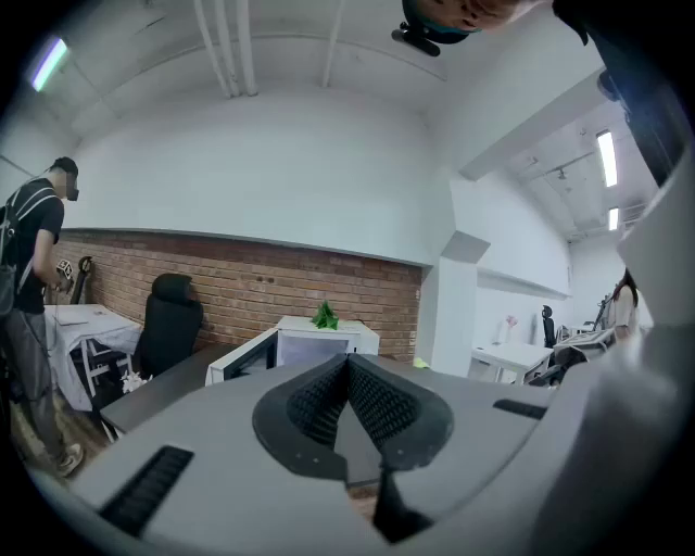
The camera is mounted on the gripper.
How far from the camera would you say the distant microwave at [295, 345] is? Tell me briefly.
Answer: The distant microwave at [295, 345] appears at a camera distance of 0.815 metres.
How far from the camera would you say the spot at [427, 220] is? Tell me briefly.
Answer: The spot at [427, 220] appears at a camera distance of 1.092 metres.
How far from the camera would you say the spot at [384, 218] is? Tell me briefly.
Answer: The spot at [384, 218] appears at a camera distance of 1.009 metres.
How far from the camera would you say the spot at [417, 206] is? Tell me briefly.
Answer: The spot at [417, 206] appears at a camera distance of 1.083 metres.
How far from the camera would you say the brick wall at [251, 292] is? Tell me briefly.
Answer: The brick wall at [251, 292] appears at a camera distance of 0.908 metres.
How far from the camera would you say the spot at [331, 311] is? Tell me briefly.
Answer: The spot at [331, 311] appears at a camera distance of 0.716 metres.
